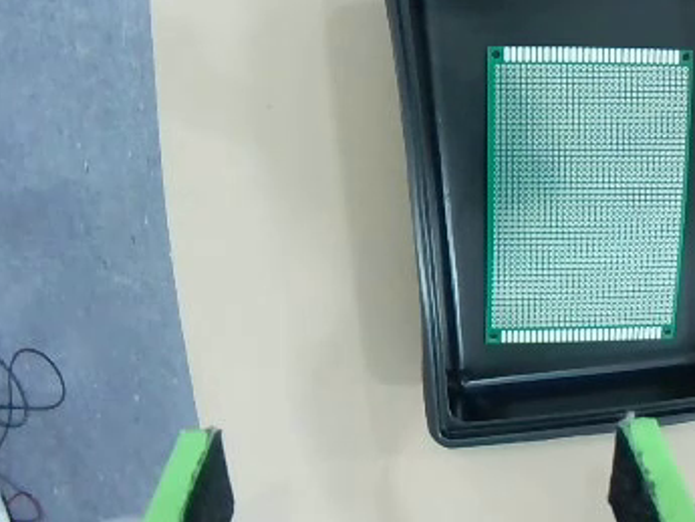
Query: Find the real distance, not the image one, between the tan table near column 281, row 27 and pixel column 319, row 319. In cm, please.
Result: 11.9 centimetres
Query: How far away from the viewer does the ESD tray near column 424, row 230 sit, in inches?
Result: 9.9 inches
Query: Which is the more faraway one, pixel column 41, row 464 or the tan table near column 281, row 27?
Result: pixel column 41, row 464
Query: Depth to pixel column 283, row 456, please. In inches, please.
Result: 12.9 inches
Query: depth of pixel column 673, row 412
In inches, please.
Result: 10.5 inches
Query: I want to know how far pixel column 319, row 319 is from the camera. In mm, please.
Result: 301 millimetres
